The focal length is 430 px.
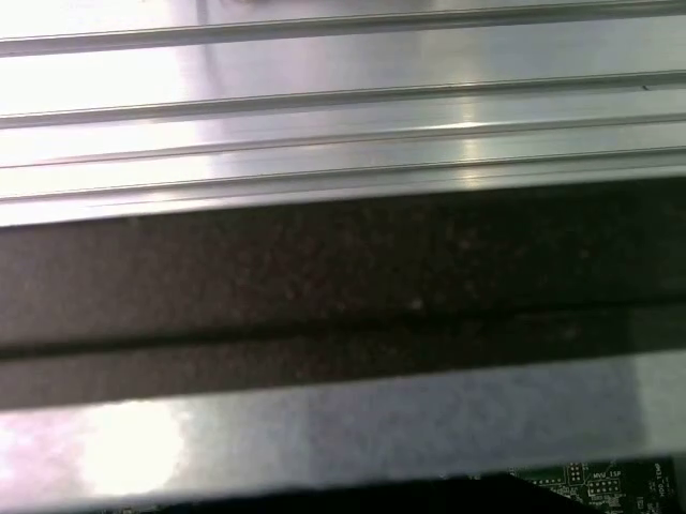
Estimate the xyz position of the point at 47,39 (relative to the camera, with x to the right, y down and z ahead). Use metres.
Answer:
(-0.142, -0.107, 0.201)

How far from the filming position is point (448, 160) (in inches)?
8.18

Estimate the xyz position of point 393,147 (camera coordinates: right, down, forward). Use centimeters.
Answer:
(2.5, -5.6, 20.7)

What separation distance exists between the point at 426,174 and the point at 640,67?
0.124m

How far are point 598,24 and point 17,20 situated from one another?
0.286 meters

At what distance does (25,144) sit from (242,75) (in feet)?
0.356

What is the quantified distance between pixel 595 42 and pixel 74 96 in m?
0.259

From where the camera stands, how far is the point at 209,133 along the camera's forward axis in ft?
0.666

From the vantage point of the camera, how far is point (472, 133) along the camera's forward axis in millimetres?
209

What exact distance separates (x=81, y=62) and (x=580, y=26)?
248 millimetres

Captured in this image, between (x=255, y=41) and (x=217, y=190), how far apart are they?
0.076 metres

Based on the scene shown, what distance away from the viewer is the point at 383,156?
20.6 cm

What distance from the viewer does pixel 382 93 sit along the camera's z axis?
208 mm

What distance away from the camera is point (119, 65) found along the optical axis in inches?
7.96

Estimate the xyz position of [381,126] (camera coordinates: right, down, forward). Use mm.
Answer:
(18, -66, 207)

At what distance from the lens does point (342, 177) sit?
205 mm

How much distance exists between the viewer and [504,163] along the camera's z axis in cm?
20.9

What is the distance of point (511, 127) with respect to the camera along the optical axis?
0.210 metres
